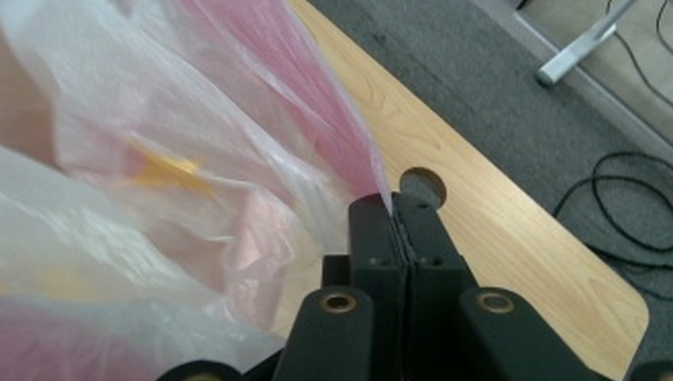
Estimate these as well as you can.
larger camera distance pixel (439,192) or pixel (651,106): Pixel (651,106).
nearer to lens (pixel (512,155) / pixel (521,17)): Pixel (512,155).
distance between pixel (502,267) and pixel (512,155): 3.2 ft.
